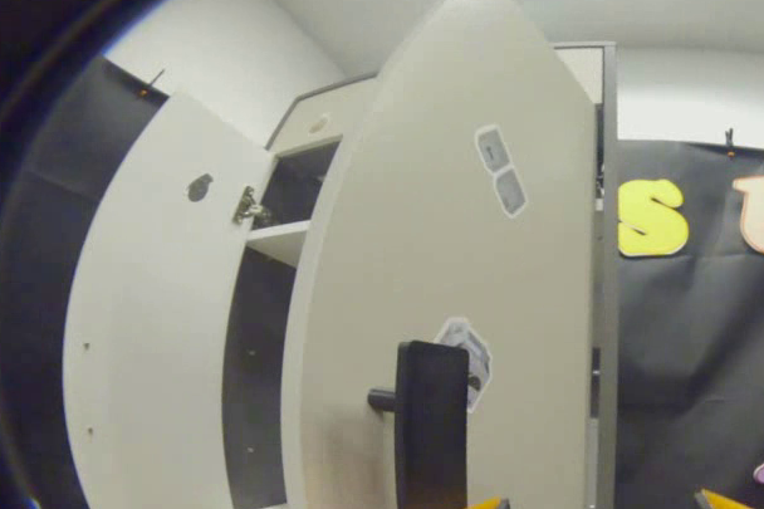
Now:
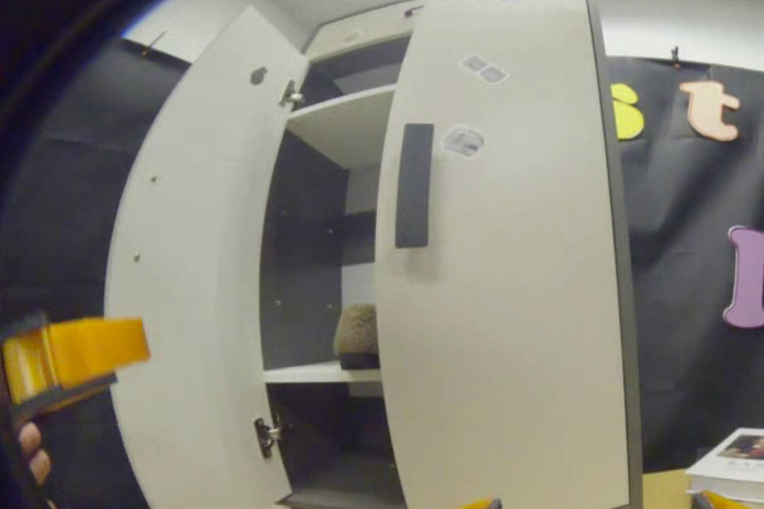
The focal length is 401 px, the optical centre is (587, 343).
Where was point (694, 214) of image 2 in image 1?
[737, 353]
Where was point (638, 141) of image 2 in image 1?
[680, 258]
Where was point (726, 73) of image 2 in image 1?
out of view
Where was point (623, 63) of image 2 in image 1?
[669, 150]
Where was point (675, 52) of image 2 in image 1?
[729, 134]
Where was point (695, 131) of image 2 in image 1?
[747, 244]
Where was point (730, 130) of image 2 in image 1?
out of view
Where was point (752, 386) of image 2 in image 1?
out of view
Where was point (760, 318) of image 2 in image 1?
out of view
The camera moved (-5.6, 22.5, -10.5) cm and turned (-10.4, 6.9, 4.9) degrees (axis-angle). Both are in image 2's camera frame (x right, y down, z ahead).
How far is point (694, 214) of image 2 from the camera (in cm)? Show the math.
In image 1: (737, 353)
Lens distortion: too large to triangulate
Estimated depth ~ 97.4 cm
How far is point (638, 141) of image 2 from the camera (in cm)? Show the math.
In image 1: (680, 258)
Lens distortion: too large to triangulate
Estimated depth ~ 95.9 cm
